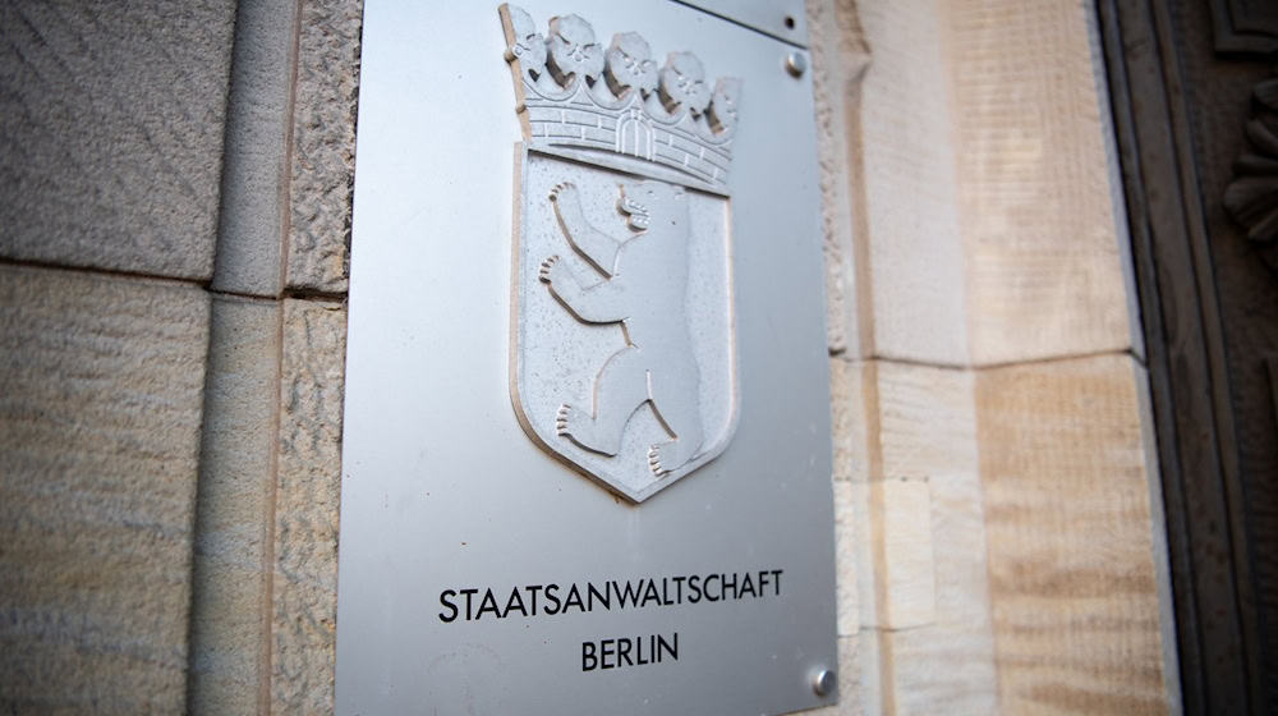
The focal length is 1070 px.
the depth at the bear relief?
32 inches.

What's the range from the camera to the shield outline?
30 inches.

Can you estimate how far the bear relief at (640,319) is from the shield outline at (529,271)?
4 inches.

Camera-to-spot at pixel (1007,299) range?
40 inches.

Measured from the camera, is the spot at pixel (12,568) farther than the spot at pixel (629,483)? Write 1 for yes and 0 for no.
0

